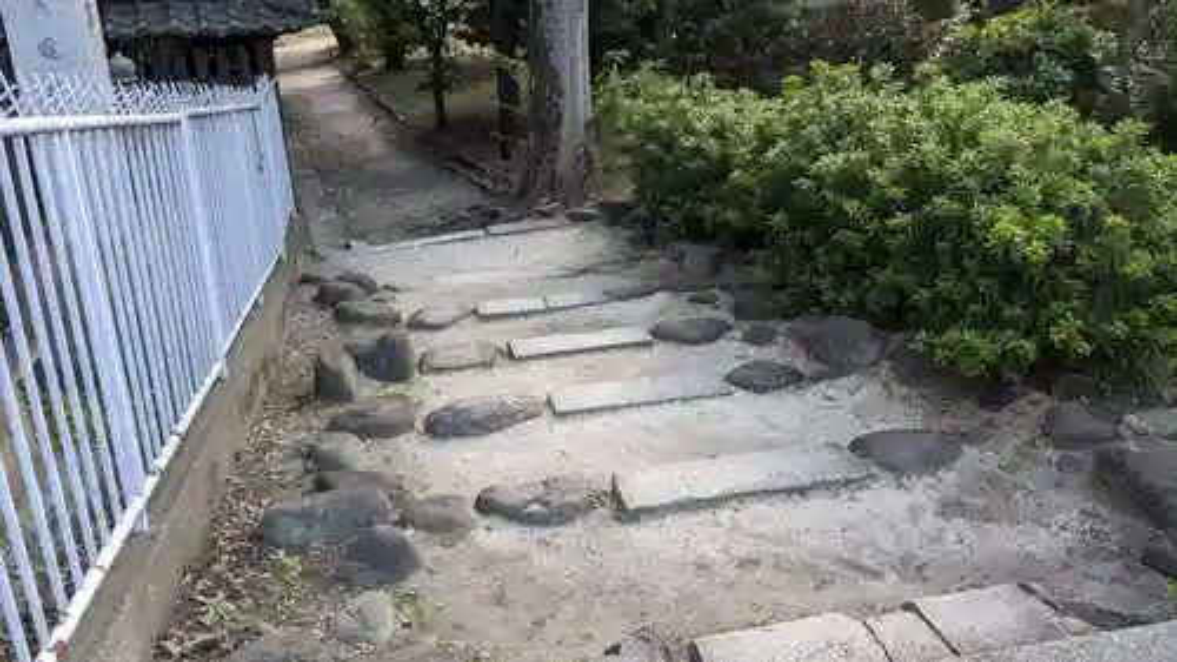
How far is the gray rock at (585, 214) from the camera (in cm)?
1004.7
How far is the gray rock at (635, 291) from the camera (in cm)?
694.5
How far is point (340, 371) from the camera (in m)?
5.055
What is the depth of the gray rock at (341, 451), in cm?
431.2
